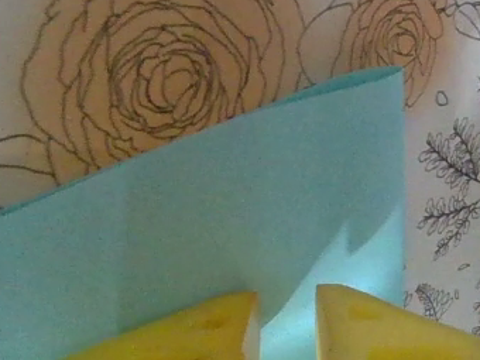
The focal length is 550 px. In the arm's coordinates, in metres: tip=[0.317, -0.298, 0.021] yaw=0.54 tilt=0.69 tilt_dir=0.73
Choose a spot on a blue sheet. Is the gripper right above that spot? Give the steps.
Blue sheet: pixel (174, 239)
Spot straight below the gripper: (283, 310)
Error right in the image ≈ -0.019 m
Error up in the image ≈ 0.022 m
Image right, in the arm's axes = (cos(yaw), sin(yaw)) = (cos(0.54), sin(0.54)) = (0.858, 0.514)
Image up, in the arm's axes = (-sin(yaw), cos(yaw)) = (-0.514, 0.858)
Move = error right × image right + error up × image up = -0.019 × (0.858, 0.514) + 0.022 × (-0.514, 0.858) = (-0.028, 0.009) m
Target = tip + move = (0.317, -0.298) + (-0.028, 0.009) = (0.289, -0.289) m
Length of the move = √((-0.028)² + 0.009²) = 0.029 m
Lined up (within 0.02 m)? 0.029 ≥ 0.02, so no
